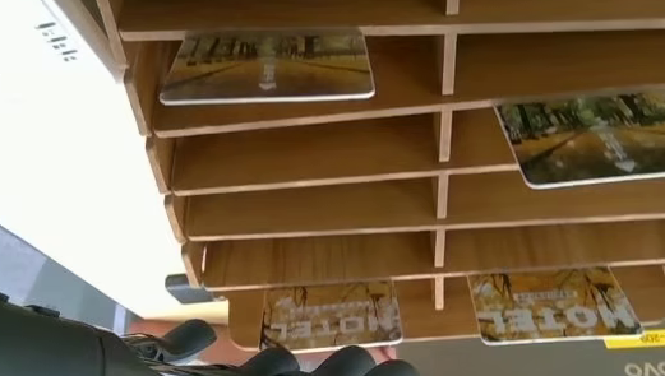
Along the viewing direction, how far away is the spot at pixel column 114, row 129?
31.5 cm
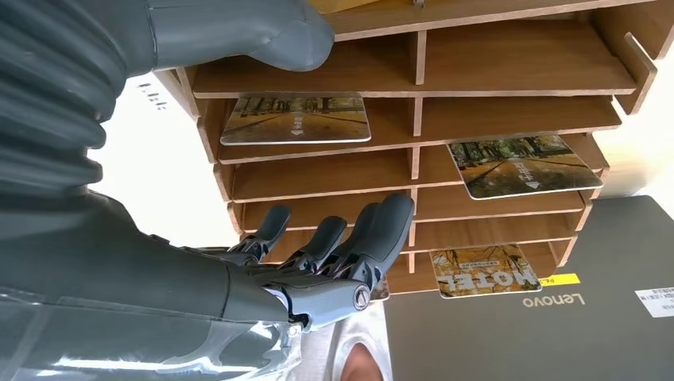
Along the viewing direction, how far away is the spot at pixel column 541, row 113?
16.7 cm
